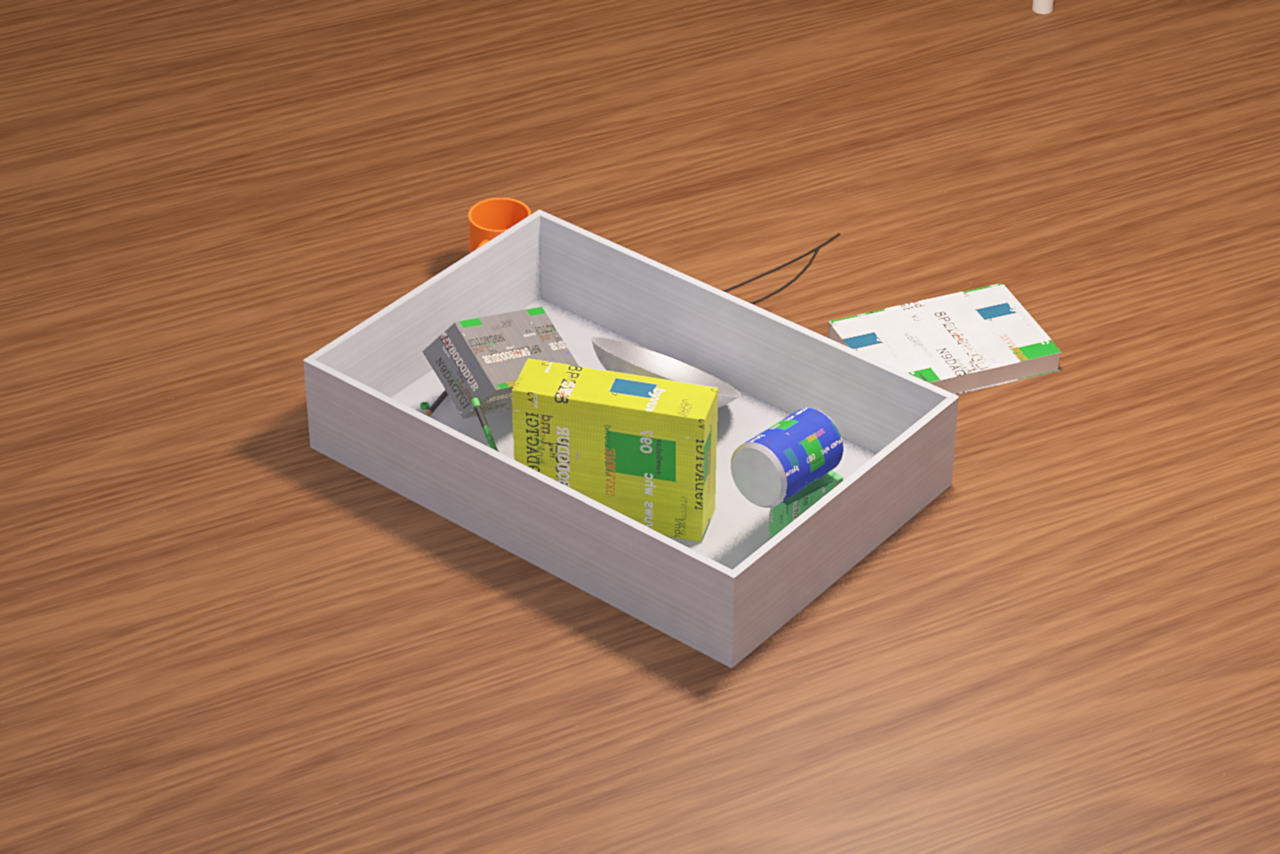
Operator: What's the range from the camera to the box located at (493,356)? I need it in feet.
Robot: 10.9 ft
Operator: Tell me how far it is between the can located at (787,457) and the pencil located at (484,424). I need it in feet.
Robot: 1.2 ft
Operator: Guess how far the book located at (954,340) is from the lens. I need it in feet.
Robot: 11.5 ft
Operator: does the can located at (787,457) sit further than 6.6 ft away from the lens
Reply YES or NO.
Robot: YES
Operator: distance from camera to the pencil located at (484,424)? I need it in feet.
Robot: 10.8 ft
